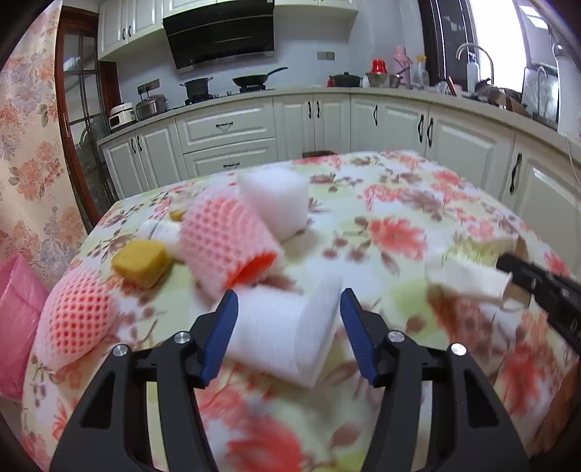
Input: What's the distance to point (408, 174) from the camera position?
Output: 0.39 meters
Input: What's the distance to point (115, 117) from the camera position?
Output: 1.26 meters
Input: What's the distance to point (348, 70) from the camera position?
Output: 1.69 meters
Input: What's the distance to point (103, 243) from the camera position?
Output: 0.28 meters
